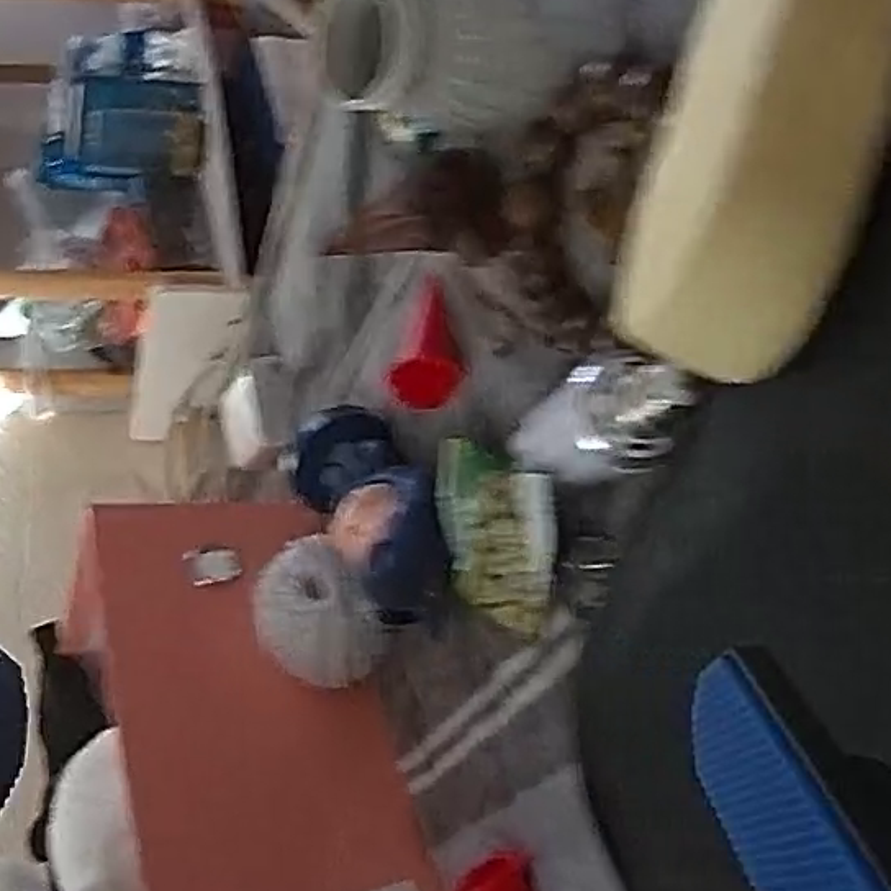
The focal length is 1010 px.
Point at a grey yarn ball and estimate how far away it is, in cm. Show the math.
Location: (323, 629)
Opposite edges: (271, 562), (361, 677)
Size in pixels = √((361 − 271)² + (677 − 562)²) = 146 px
Physical size ≈ 6.2 cm
Depth = focal length × physical size / size in pixels = 1010 × 6.2 / 146 = 42.9 cm
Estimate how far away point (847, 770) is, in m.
0.08
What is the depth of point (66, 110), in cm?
106.0
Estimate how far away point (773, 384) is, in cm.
18.1
